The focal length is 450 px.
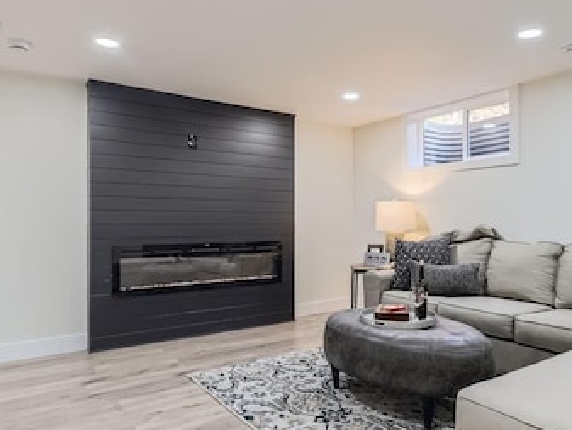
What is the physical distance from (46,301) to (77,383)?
3.42ft

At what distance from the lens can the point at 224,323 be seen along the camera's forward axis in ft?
15.5

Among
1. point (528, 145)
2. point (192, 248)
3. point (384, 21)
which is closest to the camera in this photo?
point (384, 21)

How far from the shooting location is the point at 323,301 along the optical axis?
5.62 meters

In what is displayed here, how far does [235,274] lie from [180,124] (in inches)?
63.3

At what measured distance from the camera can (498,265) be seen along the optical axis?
3.66 m

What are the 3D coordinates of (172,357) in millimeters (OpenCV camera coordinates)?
(-926, 1193, 3853)

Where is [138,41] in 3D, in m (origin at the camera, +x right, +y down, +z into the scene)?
(-0.98, -1.16, 3.21)

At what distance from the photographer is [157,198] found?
4427mm

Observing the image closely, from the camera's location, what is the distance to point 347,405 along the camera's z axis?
2.70m

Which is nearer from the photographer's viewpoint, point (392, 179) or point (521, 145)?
point (521, 145)

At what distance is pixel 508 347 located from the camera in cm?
293

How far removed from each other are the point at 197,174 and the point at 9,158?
5.06 ft

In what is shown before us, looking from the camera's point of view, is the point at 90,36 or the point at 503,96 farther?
the point at 503,96

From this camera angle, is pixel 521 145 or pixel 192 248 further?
pixel 192 248

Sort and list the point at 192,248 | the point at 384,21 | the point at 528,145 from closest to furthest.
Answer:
the point at 384,21
the point at 528,145
the point at 192,248

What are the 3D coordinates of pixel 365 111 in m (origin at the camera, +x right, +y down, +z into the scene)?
(0.90, -1.13, 4.97)

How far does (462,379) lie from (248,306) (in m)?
2.93

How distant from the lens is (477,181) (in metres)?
4.28

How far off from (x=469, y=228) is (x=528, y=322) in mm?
1630

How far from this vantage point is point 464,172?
443 cm

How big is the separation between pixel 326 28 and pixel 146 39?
1214 millimetres

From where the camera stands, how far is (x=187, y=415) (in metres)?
2.69
